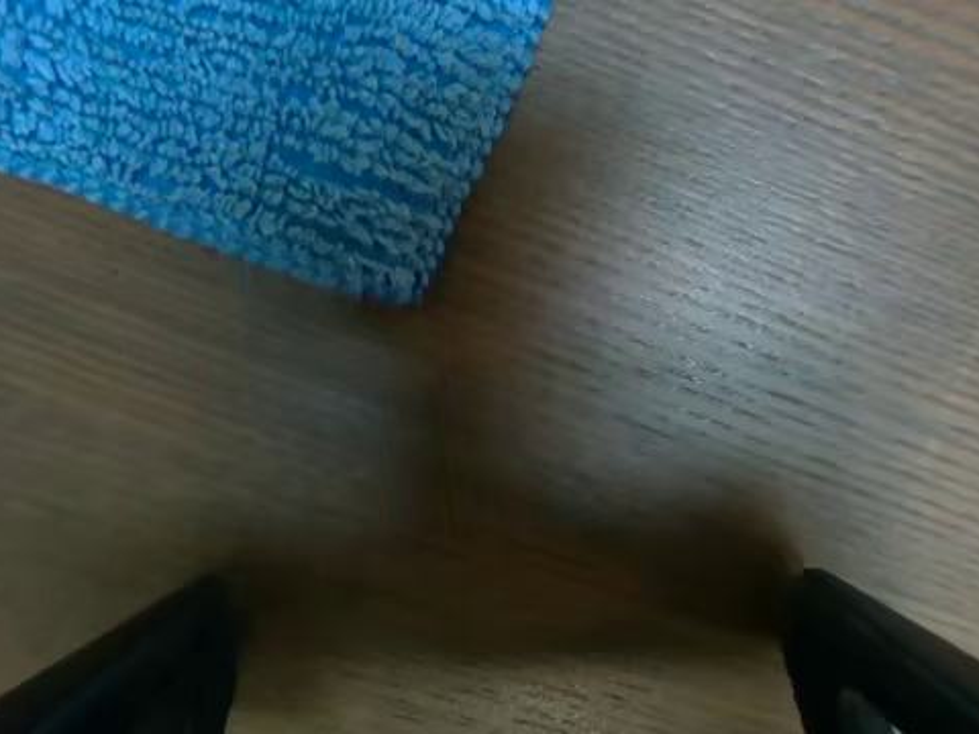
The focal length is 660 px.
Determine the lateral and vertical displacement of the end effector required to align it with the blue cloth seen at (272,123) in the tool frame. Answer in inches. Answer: 1.1 inches left / 2.6 inches up.
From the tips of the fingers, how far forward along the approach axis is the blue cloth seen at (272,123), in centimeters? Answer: ~1.3 centimeters.
